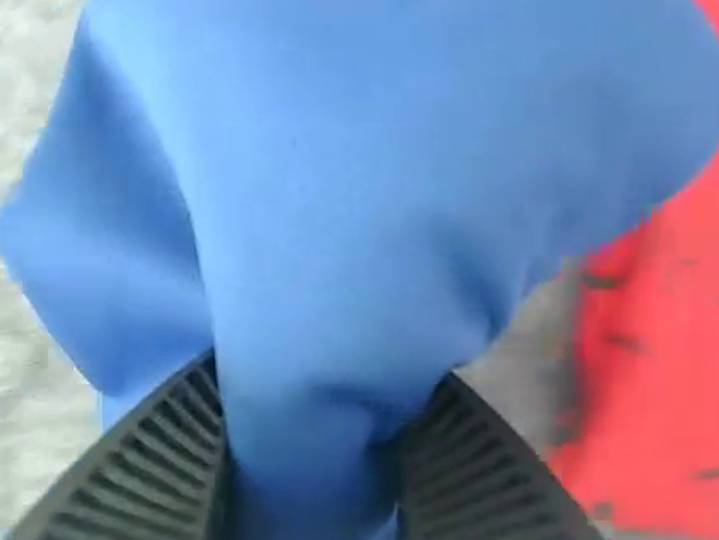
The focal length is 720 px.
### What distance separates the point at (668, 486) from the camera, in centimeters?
Roughly 21.5 cm

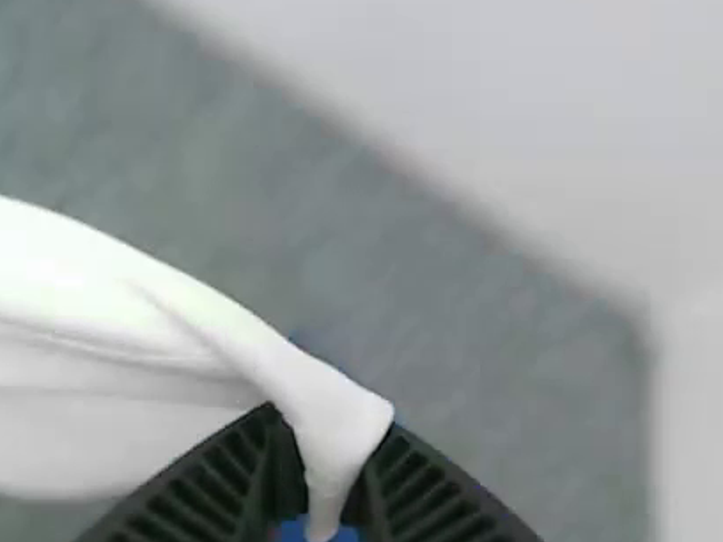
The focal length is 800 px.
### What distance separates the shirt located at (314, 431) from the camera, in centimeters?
Roughly 12.1 cm

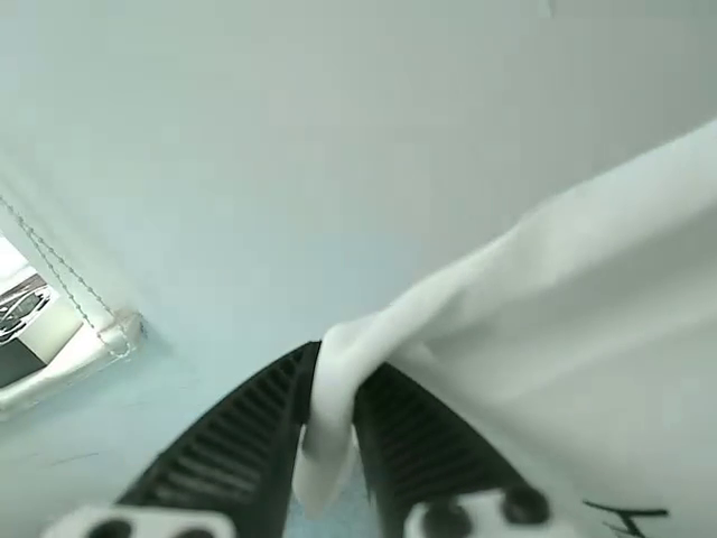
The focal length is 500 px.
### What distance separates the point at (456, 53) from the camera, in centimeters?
Roughly 40.2 cm

